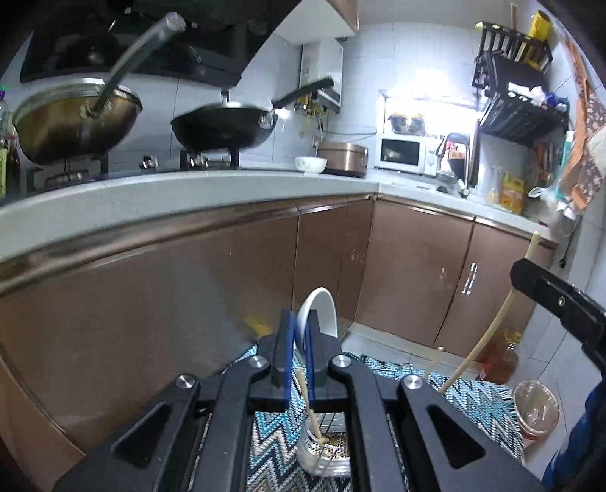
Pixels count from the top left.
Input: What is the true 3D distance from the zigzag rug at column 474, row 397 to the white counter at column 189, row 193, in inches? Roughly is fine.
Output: Approx. 24 inches.
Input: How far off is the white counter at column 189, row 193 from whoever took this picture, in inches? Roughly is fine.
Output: Approx. 10 inches.
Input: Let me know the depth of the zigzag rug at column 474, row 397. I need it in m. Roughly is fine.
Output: Approx. 0.30 metres.
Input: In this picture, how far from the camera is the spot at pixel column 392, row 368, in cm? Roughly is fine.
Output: Approx. 40 centimetres.
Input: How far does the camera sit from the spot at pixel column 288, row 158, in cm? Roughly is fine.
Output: Approx. 126 centimetres.
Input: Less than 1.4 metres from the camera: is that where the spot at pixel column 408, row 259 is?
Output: Yes.
